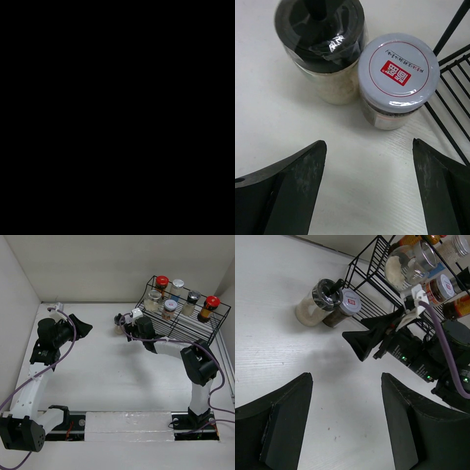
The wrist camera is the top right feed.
1. Identify whether the grey-lid jar @ (398, 68) is left or right of the gripper in the image. Reply in plain English.
Right, as far as I can tell.
2. 7.8 cm forward along the gripper axis — would that still leave it short of the grey-lid jar @ (398, 68)?
No.
